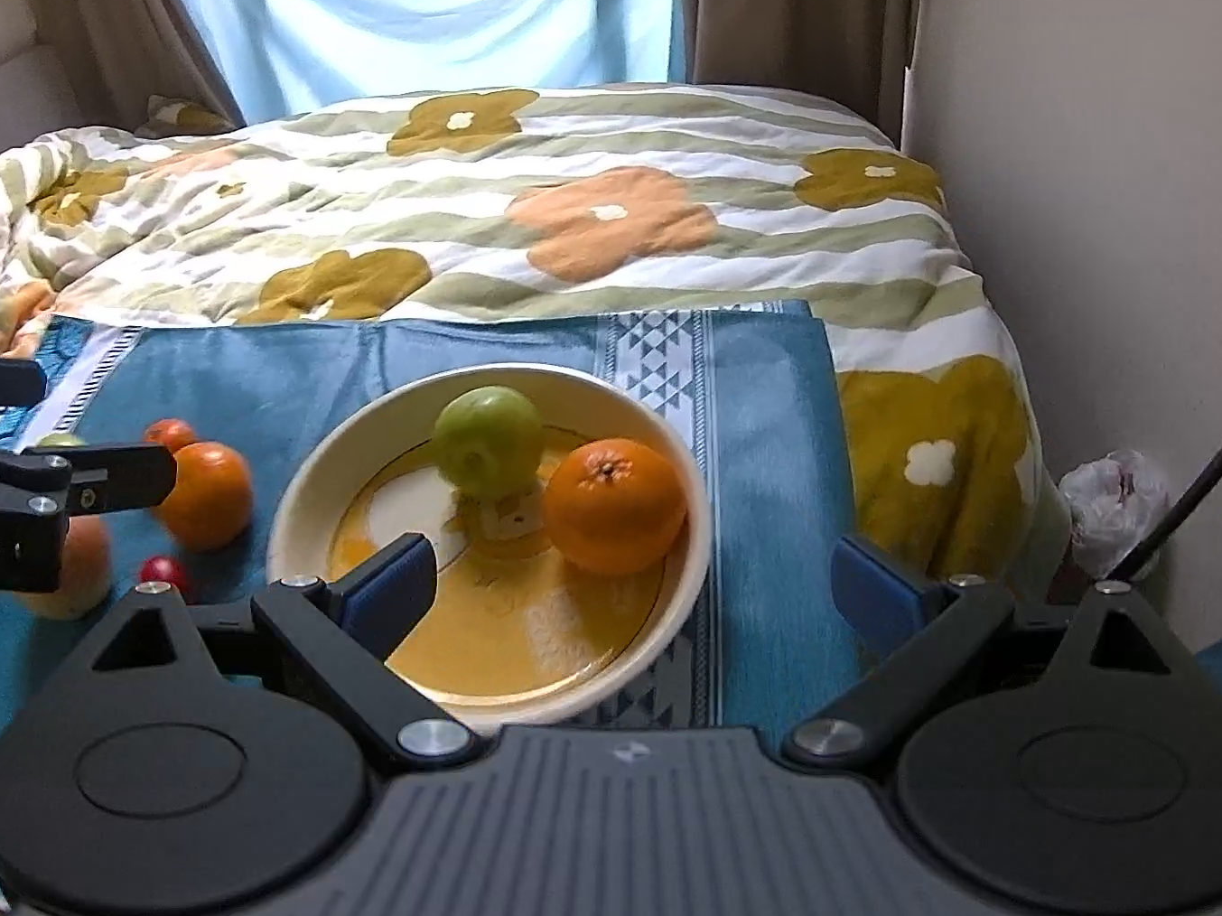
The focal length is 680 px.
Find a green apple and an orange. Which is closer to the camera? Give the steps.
Green apple: pixel (491, 428), depth ≈ 30.4 cm
Orange: pixel (617, 510), depth ≈ 26.7 cm
Comparison: 26.7 < 30.4
Closer: orange
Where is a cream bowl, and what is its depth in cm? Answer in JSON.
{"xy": [572, 400], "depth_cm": 35.1}
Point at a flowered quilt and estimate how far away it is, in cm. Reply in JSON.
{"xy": [507, 204], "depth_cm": 92.6}
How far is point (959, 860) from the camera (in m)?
0.038
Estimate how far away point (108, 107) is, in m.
1.361
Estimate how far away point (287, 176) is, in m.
1.067
